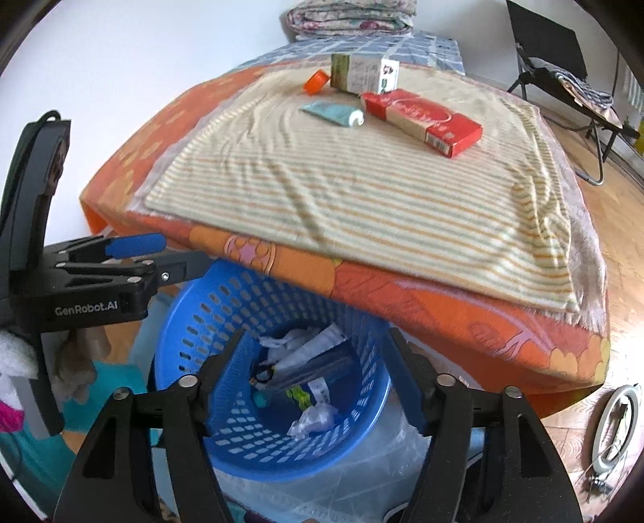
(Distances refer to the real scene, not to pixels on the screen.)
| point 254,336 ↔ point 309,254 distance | 26.5 cm. |
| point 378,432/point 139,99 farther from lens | Point 139,99. |
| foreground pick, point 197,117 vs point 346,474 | Point 346,474. |
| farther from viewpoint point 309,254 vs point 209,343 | Point 209,343. |
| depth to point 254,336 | 40.2 cm. |
